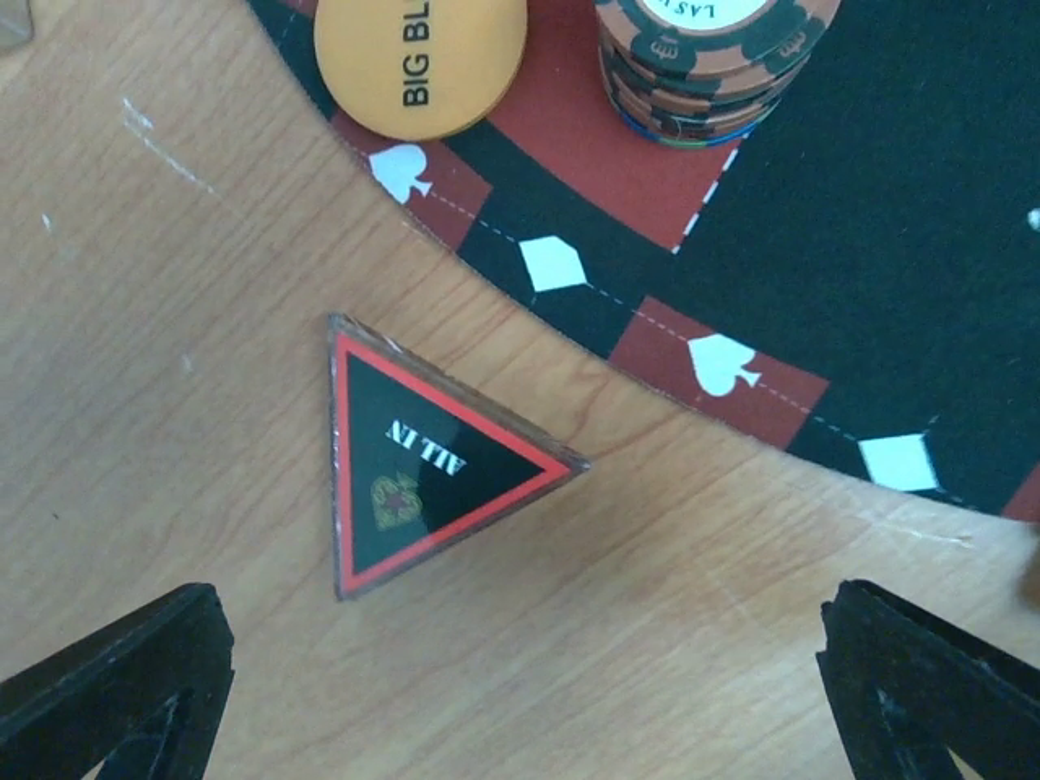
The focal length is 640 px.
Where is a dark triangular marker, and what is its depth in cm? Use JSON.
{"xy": [434, 462], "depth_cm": 14.1}
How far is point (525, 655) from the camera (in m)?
0.15
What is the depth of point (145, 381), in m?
0.17
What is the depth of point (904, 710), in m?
0.08
